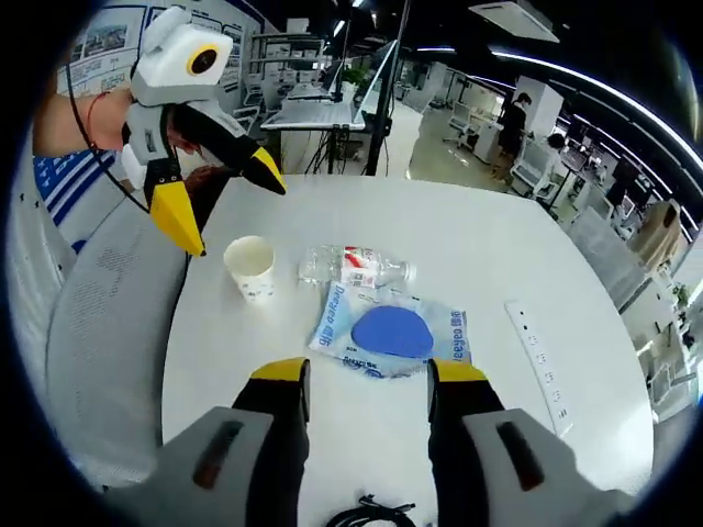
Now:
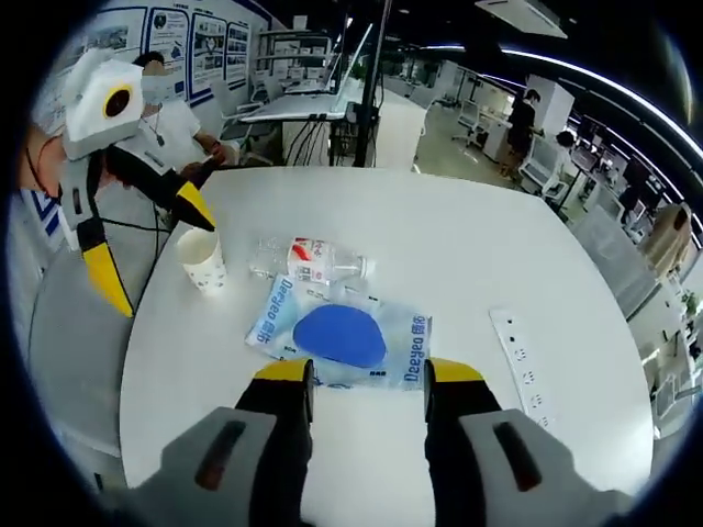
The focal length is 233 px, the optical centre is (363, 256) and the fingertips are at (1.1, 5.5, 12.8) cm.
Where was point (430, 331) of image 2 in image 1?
[466, 323]
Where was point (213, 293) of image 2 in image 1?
[264, 302]
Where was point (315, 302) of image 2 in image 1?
[367, 305]
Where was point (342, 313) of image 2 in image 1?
[392, 313]
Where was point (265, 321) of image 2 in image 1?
[325, 325]
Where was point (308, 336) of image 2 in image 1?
[365, 336]
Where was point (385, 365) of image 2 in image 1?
[434, 354]
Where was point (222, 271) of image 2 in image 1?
[273, 281]
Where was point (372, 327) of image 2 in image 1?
[420, 323]
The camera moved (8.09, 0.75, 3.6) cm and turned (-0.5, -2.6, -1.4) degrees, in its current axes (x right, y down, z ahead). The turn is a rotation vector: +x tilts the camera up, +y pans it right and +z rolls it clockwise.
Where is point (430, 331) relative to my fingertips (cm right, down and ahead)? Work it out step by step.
Match in image 1: (466, 323)
Lens distortion: too large to triangulate
Depth by eye: about 26.8 cm
Right of the camera: about 8.3 cm
Down from the camera: about 9.4 cm
From the fingertips = (right, down, depth) - fingertips = (8.3, 9.4, 26.8) - (1.1, 5.5, 12.8) = (7.2, 3.9, 14.0) cm
Is that point where the fingertips would close? no
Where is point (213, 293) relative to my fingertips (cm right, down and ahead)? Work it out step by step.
Match in image 1: (264, 302)
Lens distortion: too large to triangulate
Depth by eye: about 27.6 cm
Right of the camera: about -21.2 cm
Down from the camera: about 5.3 cm
From the fingertips = (right, down, depth) - fingertips = (-21.2, 5.3, 27.6) - (1.1, 5.5, 12.8) = (-22.3, -0.2, 14.8) cm
Is that point where the fingertips would close? no
